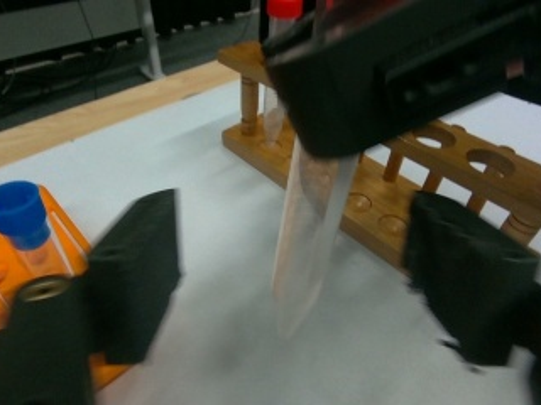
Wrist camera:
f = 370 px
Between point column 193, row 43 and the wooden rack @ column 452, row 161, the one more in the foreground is the wooden rack @ column 452, row 161.
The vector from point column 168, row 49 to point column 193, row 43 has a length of seventeen centimetres.
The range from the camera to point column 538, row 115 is thirty-nine centimetres.
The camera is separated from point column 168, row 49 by two hundred two centimetres.
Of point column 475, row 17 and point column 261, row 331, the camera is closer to point column 475, row 17.
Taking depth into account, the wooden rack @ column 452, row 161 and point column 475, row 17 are thirteen centimetres apart.
